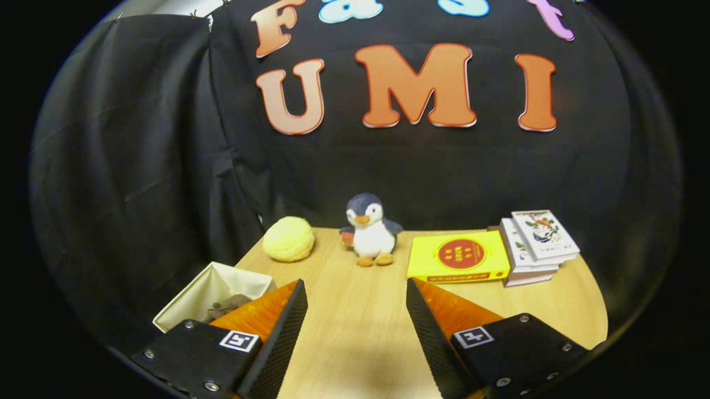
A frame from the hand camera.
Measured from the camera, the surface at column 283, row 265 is 0.658 m away.
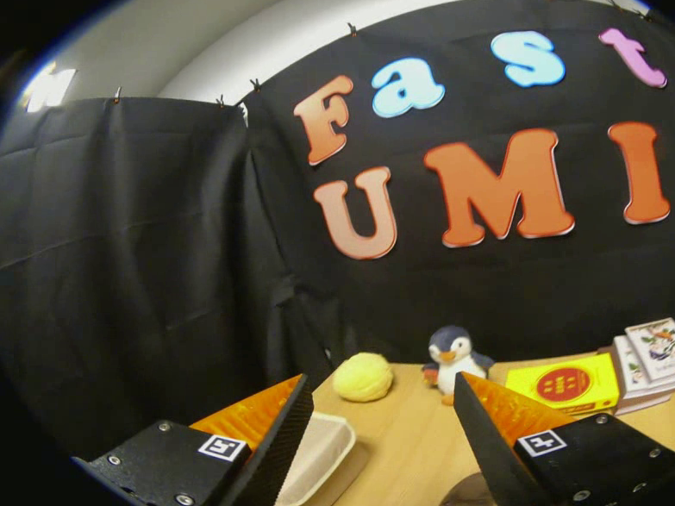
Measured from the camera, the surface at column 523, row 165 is 0.596 m away.
